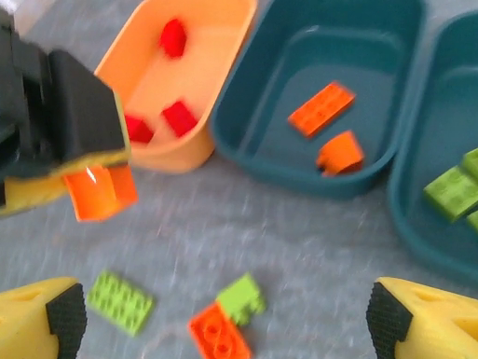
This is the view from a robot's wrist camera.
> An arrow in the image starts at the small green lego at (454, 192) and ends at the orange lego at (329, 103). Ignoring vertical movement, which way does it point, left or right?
Left.
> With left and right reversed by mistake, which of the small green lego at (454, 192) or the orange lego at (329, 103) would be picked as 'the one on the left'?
The small green lego.
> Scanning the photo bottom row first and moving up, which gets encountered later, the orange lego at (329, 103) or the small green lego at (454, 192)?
The orange lego.
